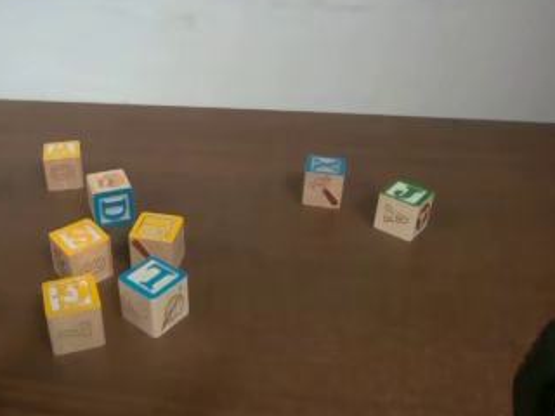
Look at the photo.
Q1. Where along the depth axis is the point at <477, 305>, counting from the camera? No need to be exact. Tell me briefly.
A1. Roughly 38cm.

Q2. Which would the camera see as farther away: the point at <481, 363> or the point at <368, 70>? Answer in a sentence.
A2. The point at <368, 70> is further away.

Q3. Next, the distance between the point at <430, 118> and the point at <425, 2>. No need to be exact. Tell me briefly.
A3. Roughly 13cm in a straight line.

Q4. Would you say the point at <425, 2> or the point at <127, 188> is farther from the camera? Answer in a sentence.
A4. The farther one is the point at <425, 2>.

